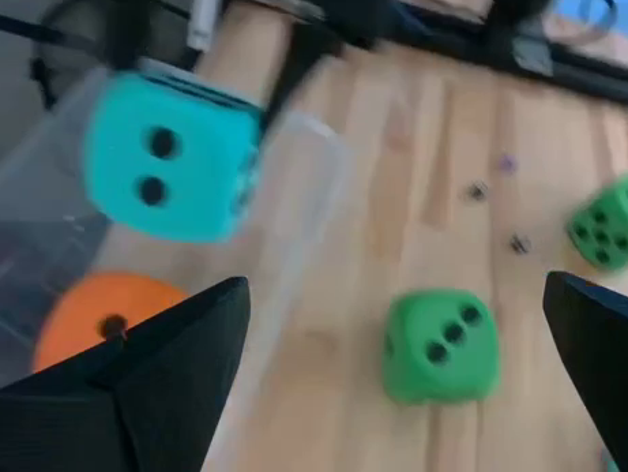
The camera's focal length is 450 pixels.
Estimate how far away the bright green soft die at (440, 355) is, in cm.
33.2
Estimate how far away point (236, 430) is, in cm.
34.7
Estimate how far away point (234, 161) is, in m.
0.234
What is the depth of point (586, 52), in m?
0.676
